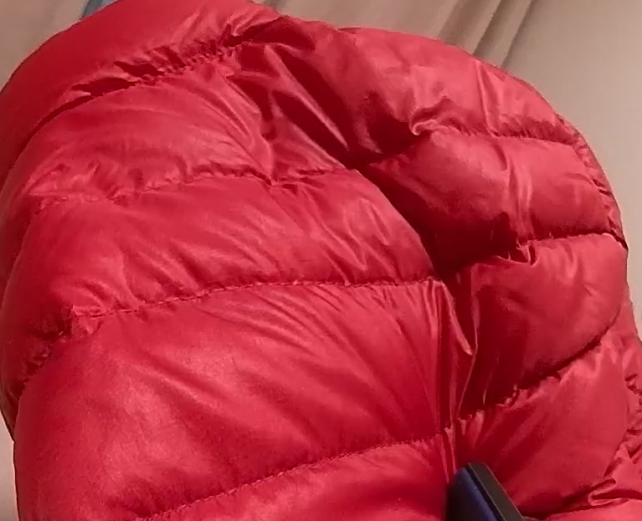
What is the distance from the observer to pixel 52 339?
0.083m

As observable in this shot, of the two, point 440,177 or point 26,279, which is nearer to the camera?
point 26,279

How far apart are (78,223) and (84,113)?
1.49 inches

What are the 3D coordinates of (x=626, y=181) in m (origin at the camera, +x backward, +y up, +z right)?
(-1.084, 0.213, 0.734)

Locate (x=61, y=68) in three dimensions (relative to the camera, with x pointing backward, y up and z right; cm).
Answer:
(-12.2, 5.5, -6.9)

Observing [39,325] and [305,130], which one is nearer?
[39,325]

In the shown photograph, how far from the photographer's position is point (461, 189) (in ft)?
0.362

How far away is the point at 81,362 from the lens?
0.079 m

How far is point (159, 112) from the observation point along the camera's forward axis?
0.114 meters

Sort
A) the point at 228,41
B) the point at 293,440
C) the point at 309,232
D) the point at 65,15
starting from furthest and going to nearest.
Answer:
the point at 65,15
the point at 228,41
the point at 309,232
the point at 293,440

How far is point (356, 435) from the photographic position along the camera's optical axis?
8.7 cm

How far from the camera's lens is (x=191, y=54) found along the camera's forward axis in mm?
126

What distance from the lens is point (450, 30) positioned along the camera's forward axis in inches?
57.23

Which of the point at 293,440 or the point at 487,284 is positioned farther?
the point at 487,284

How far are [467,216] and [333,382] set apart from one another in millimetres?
49

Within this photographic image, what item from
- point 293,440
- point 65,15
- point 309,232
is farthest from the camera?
point 65,15

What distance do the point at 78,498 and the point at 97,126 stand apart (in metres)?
0.082

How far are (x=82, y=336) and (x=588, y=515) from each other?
113 millimetres

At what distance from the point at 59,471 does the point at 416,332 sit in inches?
2.79

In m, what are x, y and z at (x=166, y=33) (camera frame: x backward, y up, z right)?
(-0.126, 0.063, -0.040)

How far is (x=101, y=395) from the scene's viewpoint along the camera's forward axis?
0.247 ft

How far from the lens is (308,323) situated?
91mm

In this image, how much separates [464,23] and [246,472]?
164.8 cm
